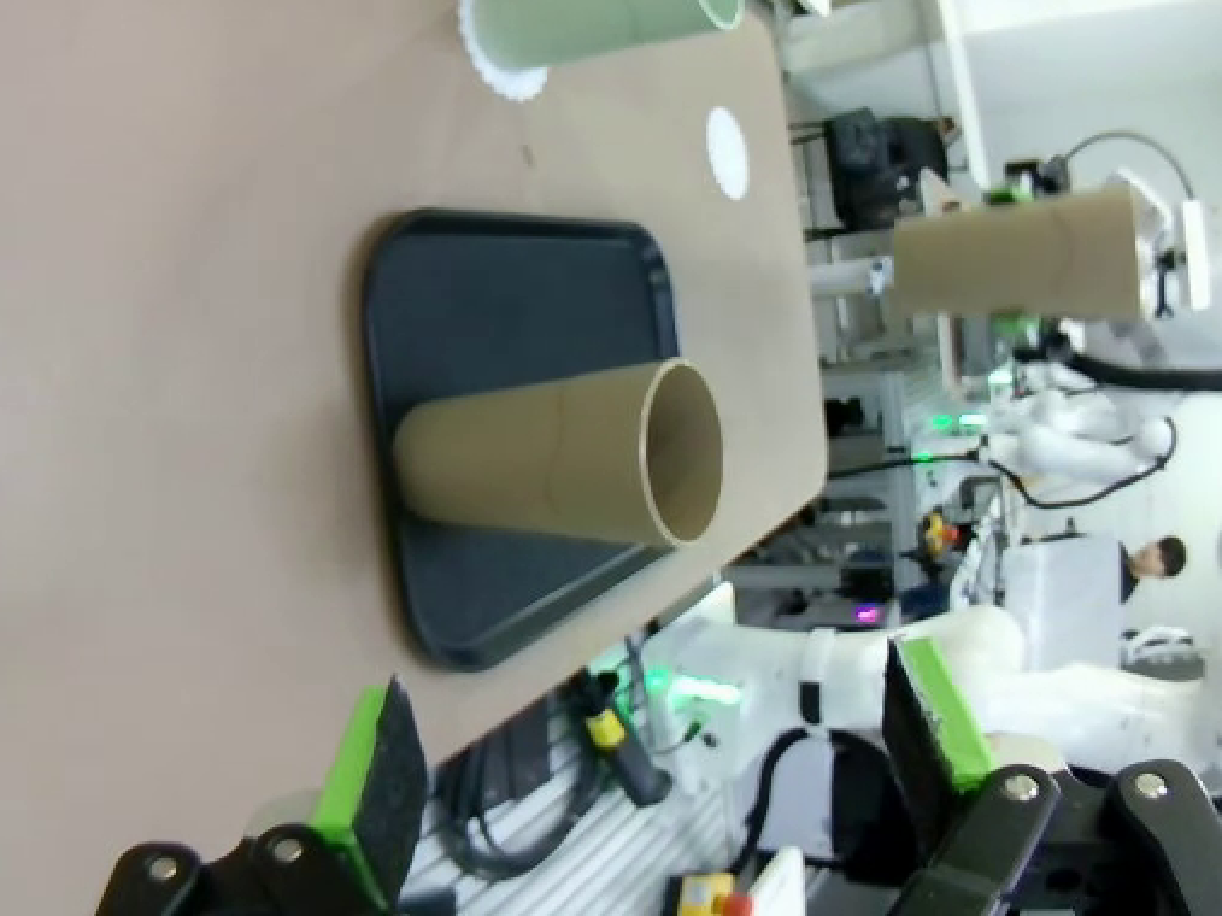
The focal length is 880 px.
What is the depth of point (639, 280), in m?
0.695
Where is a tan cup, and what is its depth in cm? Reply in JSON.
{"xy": [608, 456], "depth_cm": 36.5}
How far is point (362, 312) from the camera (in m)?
0.442
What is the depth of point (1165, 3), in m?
2.858
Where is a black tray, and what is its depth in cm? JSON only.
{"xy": [478, 300], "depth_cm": 52.6}
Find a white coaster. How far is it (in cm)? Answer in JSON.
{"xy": [726, 138], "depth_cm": 89.1}
